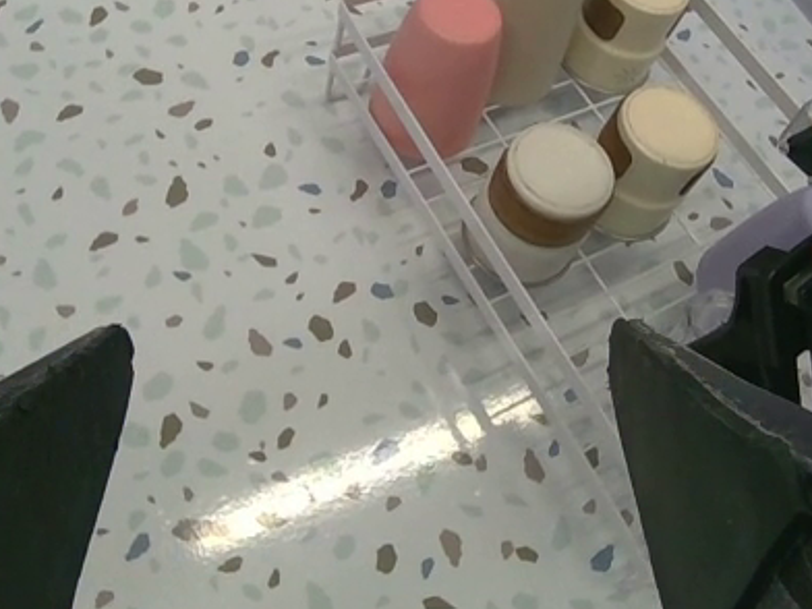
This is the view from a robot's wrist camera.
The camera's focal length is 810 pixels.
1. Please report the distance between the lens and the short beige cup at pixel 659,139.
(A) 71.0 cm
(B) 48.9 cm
(B) 48.9 cm
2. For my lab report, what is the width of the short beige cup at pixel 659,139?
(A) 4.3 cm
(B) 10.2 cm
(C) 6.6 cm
(C) 6.6 cm
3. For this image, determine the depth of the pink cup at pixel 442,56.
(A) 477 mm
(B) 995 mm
(A) 477 mm
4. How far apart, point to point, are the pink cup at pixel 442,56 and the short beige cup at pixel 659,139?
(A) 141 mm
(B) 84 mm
(A) 141 mm
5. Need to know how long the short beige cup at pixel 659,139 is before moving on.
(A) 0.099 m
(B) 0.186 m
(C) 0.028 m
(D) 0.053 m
(A) 0.099 m
